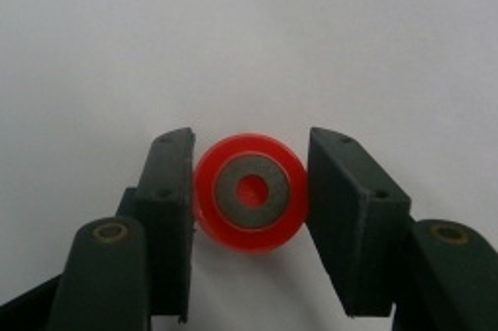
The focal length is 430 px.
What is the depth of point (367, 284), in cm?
7.4
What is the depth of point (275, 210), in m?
0.088
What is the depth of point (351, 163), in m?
0.081
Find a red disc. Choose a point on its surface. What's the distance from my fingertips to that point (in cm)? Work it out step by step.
Where the fingertips would meet: pixel (244, 171), depth ~ 11.2 cm
Red disc: pixel (249, 239), depth ~ 8.7 cm
Forward = object depth - fingertip depth = 8.7 - 11.2 = -2.5 cm
Right of the fingertips ~ -0.1 cm
Down from the fingertips ~ 1.3 cm
Distance = sqrt(forward**2 + right**2 + down**2) = sqrt((-2.5)**2 + (-0.1)**2 + 1.3**2) = 2.8 cm
